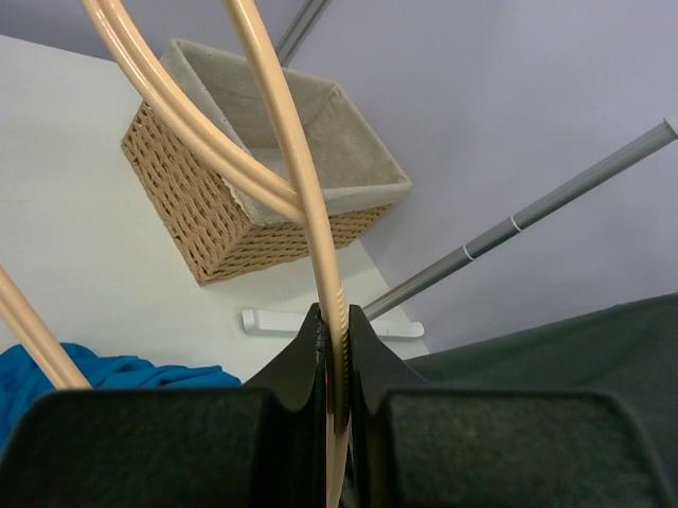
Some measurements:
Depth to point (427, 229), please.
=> The camera is 75.2 centimetres from point (427, 229).
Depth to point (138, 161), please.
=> The camera is 56.7 centimetres from point (138, 161).
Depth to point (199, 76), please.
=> The camera is 54.5 centimetres from point (199, 76).
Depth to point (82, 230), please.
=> The camera is 47.7 centimetres from point (82, 230).
